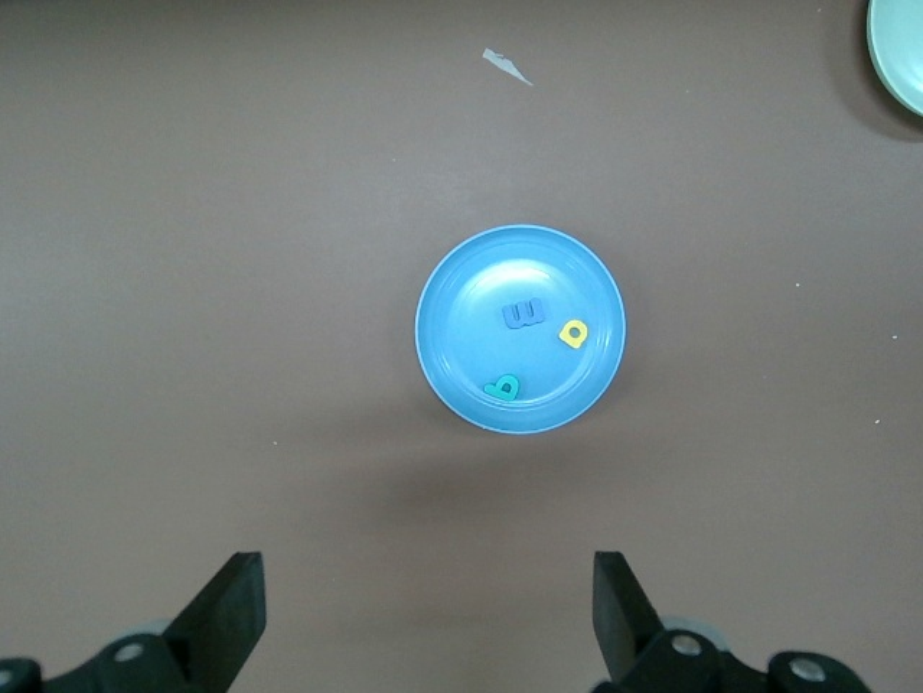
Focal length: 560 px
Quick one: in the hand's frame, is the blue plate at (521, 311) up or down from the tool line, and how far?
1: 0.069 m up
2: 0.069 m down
1: 0.069 m up
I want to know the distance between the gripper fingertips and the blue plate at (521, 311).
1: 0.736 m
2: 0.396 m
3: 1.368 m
2: 0.396 m
